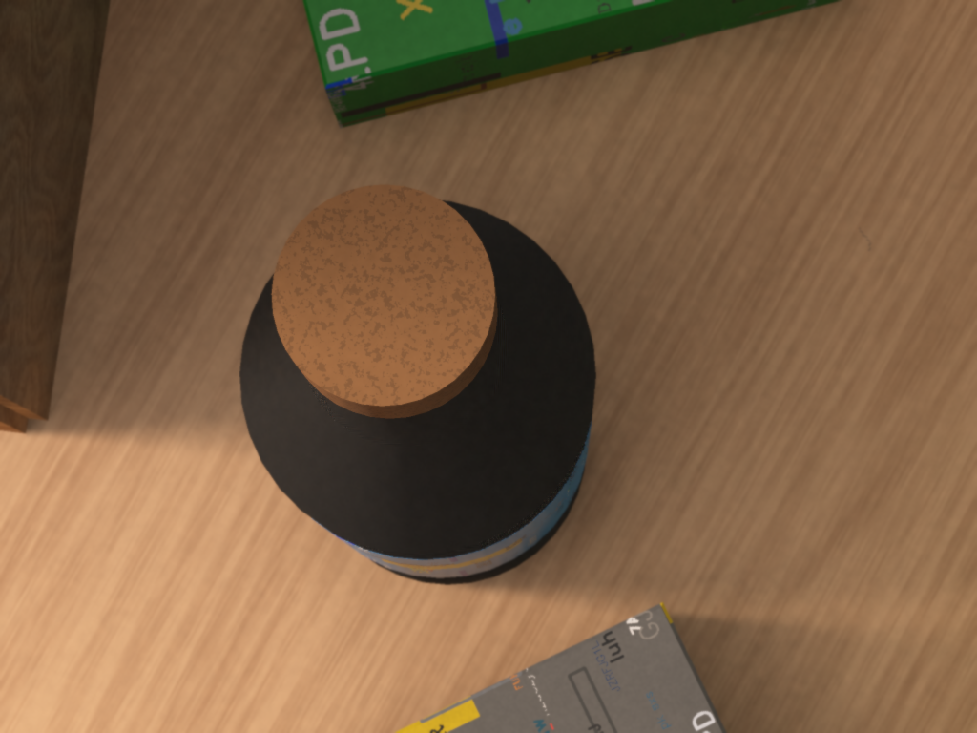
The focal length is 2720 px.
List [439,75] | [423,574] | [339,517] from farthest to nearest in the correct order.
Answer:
1. [439,75]
2. [423,574]
3. [339,517]

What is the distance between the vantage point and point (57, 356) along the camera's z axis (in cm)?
59.9

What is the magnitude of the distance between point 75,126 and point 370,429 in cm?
20.9

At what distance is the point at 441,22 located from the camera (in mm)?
563

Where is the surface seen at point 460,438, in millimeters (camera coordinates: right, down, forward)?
(-4, 11, 419)

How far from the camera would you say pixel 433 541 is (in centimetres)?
45.0

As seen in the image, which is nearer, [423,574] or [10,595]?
[423,574]

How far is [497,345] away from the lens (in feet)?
1.299

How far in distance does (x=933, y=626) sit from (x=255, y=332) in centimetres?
20.1

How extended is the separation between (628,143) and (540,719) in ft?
0.476

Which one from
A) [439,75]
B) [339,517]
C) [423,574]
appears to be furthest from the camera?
[439,75]

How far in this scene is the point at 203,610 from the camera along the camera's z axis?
59.2cm

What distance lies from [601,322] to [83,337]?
11.4cm

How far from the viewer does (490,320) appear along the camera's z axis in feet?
1.196

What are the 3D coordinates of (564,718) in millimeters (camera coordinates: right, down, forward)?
(14, 67, 517)

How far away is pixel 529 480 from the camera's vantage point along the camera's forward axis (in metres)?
0.445

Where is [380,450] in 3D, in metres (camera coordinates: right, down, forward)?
(-0.017, 0.013, 0.419)

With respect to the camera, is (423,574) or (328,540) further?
(328,540)

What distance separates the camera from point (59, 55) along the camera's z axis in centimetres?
56.2

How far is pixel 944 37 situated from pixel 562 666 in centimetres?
17.7

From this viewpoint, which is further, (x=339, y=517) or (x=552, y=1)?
(x=552, y=1)

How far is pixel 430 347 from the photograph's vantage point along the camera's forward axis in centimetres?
36.4

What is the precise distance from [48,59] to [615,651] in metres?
0.166
